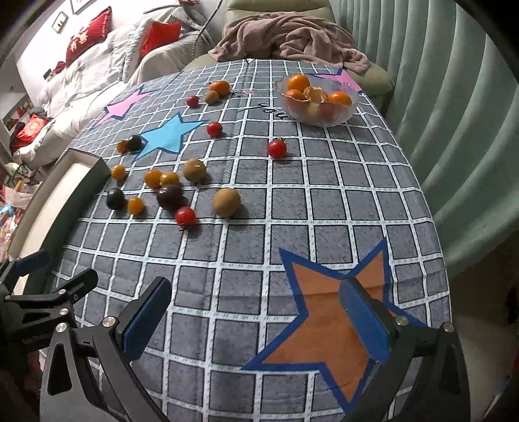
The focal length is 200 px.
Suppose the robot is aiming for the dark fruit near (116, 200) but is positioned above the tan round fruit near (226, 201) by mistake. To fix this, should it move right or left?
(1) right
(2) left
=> 2
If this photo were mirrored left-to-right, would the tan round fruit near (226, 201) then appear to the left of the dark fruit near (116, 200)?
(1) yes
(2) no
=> 1
